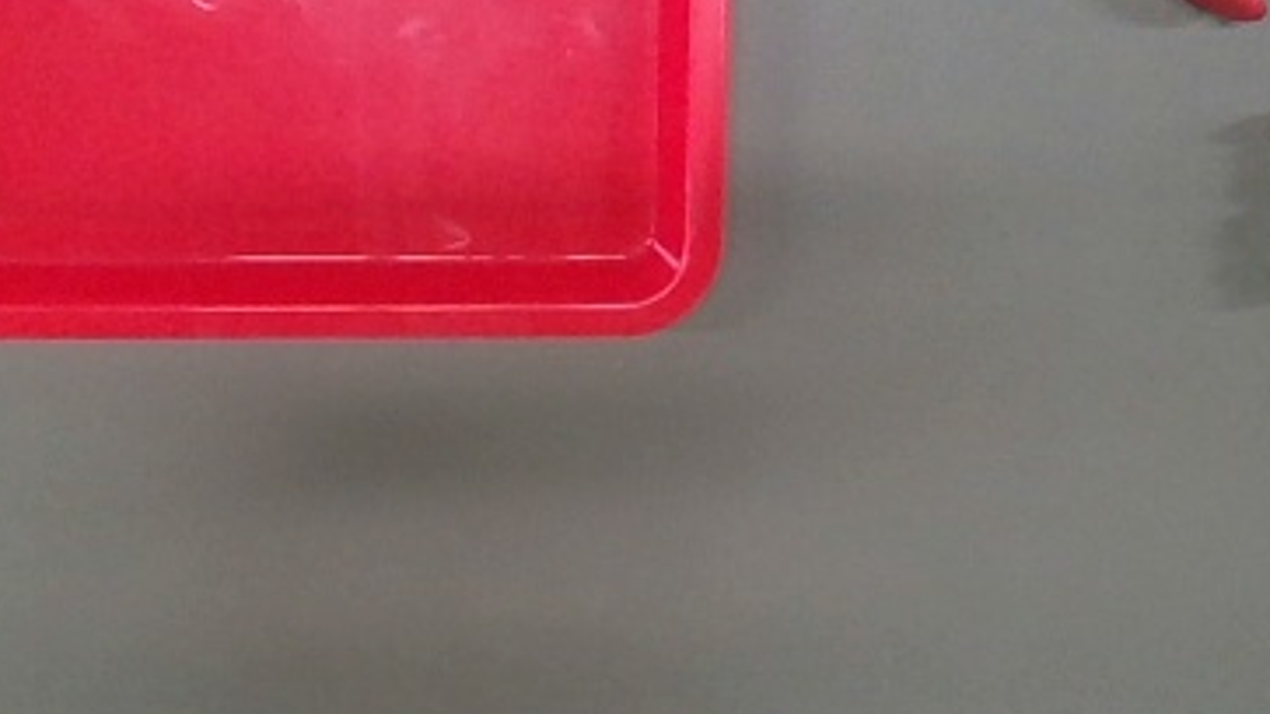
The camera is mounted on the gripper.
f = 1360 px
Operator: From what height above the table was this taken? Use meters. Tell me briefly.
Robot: The camera is 0.534 metres above the table.
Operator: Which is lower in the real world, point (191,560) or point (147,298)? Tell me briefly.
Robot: The one that's lower is point (191,560).
